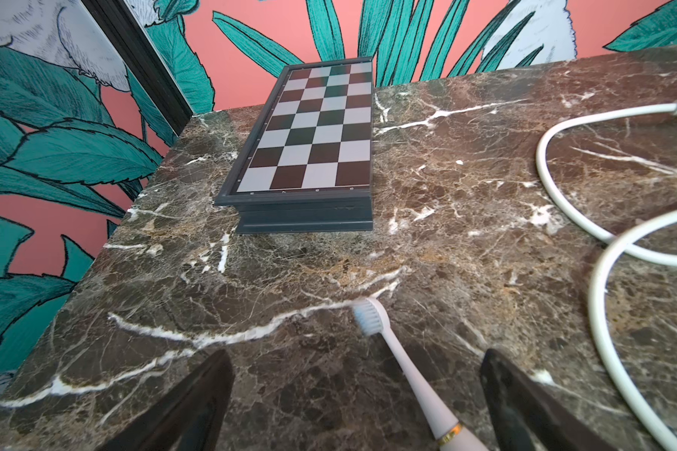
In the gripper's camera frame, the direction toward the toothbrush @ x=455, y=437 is down.
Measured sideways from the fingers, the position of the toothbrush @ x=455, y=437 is 0.046 meters to the right.
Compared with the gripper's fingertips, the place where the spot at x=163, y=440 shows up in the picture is lower.
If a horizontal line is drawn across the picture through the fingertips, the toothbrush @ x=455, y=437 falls below it.
